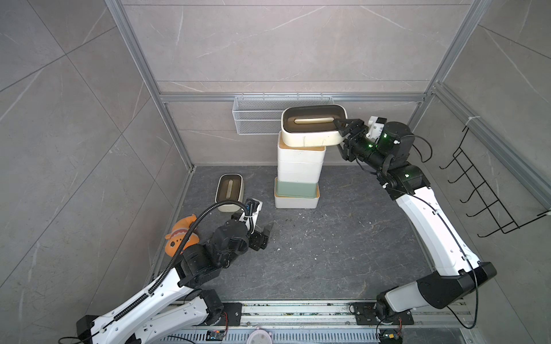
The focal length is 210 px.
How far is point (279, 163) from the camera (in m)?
0.823
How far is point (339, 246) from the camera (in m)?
0.923
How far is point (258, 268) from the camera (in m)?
0.859
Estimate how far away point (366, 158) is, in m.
0.554
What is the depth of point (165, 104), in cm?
95.2
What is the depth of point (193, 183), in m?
1.164
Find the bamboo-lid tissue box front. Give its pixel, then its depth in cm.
(309, 172), 84.0 cm
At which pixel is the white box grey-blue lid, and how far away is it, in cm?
(287, 171), 84.8 cm
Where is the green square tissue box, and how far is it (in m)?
(307, 189), 0.927 m
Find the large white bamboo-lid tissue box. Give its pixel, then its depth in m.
(281, 201), 0.996 m
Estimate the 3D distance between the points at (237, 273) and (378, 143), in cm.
70.4
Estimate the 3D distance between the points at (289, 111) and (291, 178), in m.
0.314
